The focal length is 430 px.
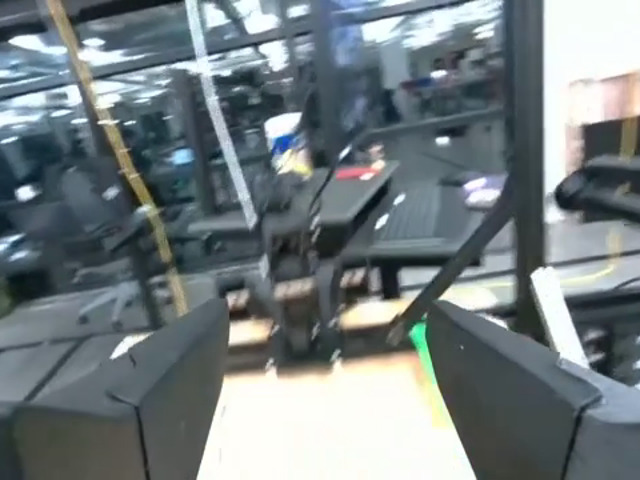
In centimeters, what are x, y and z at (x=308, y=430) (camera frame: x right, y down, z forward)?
(-1.6, 25.4, 57.2)

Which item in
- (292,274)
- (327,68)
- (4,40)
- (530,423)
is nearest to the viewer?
(530,423)

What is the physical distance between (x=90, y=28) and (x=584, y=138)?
11.854ft

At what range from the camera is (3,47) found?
3063 mm

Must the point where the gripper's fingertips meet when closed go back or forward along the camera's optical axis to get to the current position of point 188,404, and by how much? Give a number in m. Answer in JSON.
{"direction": "back", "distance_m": 0.034}

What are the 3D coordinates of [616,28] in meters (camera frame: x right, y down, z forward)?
(1.803, -1.290, 2.775)

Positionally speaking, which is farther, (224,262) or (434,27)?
(224,262)

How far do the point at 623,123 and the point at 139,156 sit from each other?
11.464ft

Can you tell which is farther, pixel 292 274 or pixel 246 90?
pixel 246 90

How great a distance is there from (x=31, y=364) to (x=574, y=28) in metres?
3.952

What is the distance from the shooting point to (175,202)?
3.568 meters

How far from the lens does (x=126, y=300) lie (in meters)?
3.030

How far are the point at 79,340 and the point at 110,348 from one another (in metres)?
0.340

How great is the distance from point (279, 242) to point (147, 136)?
3.277 metres

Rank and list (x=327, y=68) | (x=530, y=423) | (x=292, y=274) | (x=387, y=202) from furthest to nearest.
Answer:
(x=387, y=202)
(x=327, y=68)
(x=292, y=274)
(x=530, y=423)

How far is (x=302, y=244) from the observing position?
533 millimetres

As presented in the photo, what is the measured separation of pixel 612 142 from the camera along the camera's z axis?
3019mm

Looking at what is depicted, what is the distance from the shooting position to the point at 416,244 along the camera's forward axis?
937 millimetres

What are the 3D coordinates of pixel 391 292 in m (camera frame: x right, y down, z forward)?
(0.156, 0.117, 0.975)

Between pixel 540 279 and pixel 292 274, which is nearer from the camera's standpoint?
pixel 292 274

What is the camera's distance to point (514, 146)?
0.622 meters

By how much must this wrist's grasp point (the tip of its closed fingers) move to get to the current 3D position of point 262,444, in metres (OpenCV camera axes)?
(-0.079, 0.250, 0.450)

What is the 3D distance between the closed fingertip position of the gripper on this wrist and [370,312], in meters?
0.721

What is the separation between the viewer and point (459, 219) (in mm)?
1026

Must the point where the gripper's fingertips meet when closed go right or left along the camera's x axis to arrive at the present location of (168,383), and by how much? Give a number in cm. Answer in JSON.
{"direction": "left", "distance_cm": 2.5}

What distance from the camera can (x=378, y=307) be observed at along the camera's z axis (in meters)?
0.830

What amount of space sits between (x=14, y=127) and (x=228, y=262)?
2020mm
